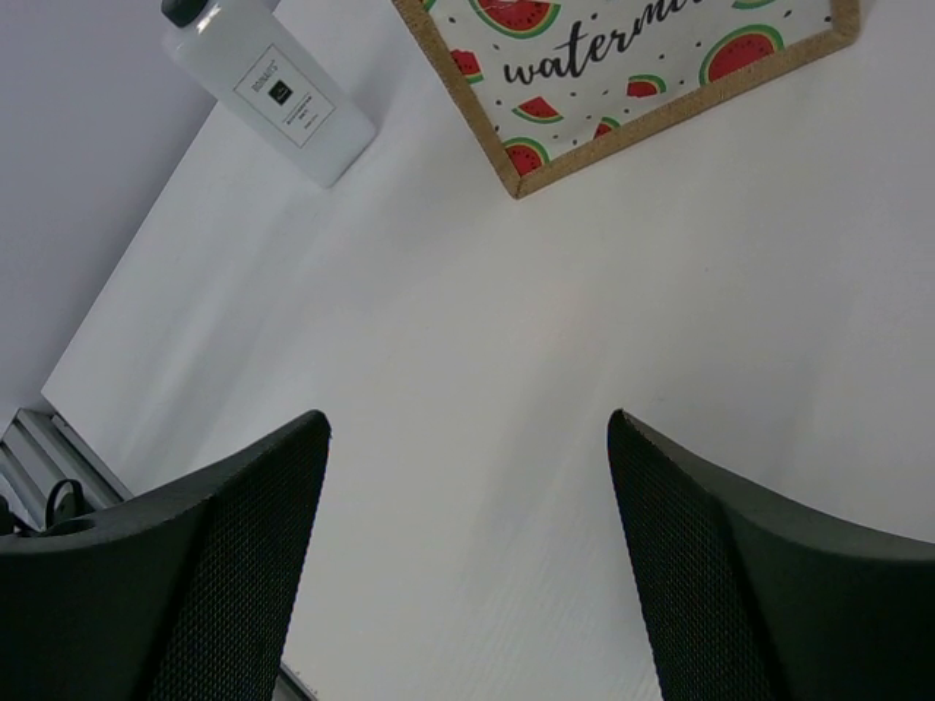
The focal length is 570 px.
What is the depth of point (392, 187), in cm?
48.8
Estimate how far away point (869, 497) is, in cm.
24.8
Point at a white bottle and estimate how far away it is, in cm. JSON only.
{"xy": [231, 44], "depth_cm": 41.1}
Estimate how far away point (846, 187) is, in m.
0.303
